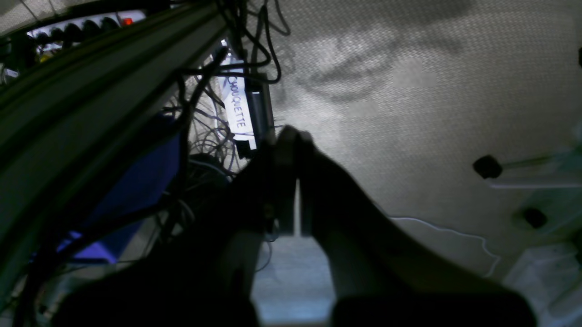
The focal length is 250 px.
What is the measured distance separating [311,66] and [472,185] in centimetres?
72.8

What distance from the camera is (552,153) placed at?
80.4cm

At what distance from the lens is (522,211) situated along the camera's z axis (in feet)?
3.195

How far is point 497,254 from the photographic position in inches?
45.61

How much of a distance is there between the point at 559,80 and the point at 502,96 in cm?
14.4

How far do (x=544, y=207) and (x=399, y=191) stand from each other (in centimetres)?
59.6

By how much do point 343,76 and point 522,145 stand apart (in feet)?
2.095

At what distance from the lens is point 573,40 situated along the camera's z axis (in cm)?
60.2

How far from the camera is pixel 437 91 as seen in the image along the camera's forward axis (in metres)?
0.690

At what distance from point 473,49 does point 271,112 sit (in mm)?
540

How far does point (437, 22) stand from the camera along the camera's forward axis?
58.8 centimetres

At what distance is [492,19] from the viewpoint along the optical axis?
0.581 meters

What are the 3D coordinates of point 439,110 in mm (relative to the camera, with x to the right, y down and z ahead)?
(436, -159, 724)

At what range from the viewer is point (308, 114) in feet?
2.391

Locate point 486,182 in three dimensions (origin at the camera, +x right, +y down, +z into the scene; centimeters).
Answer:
(70.2, 6.4, 88.5)

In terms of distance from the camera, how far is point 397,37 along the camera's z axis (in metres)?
0.608

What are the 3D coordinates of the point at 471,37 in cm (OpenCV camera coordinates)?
(44.5, -31.4, 60.5)

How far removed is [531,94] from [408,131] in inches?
13.29
